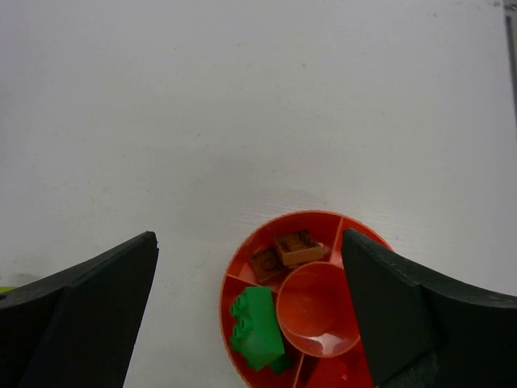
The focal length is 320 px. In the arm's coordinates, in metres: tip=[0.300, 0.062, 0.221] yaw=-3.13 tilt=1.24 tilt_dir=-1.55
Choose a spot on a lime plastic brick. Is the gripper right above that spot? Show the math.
Lime plastic brick: pixel (255, 339)
Where the gripper would land: (260, 277)
Gap right in the image ≈ -0.002 m
Gap up in the image ≈ -0.049 m
Image right, in the arm's axes = (cos(yaw), sin(yaw)) = (cos(-3.13), sin(-3.13)) = (-1.000, -0.012)
Image up, in the arm's axes = (-sin(yaw), cos(yaw)) = (0.012, -1.000)
Move = gap right × image right + gap up × image up = -0.002 × (-1.000, -0.012) + (-0.049) × (0.012, -1.000) = (0.001, 0.049) m
Target = tip + move = (0.300, 0.062) + (0.001, 0.049) = (0.301, 0.111) m
Distance to move = √(0.001² + 0.049²) = 0.049 m
Lined up (within 0.02 m)? 0.049 ≥ 0.02, so no
